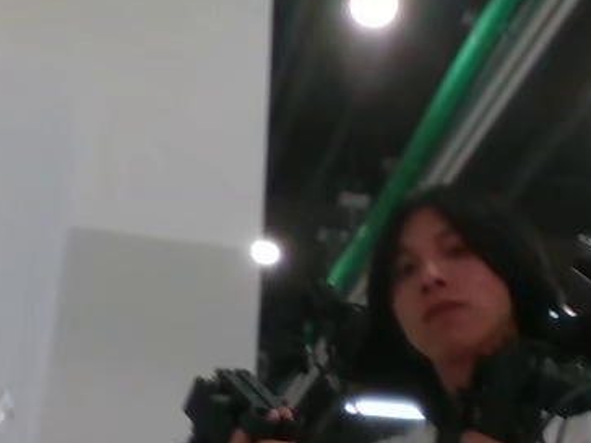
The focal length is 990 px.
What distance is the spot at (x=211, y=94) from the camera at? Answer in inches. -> ~87.0 in
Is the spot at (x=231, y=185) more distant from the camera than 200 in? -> no
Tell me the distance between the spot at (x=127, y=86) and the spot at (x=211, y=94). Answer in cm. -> ~18.2 cm
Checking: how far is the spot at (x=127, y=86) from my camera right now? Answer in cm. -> ~215.9 cm
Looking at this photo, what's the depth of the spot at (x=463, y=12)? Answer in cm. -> ~409.3 cm
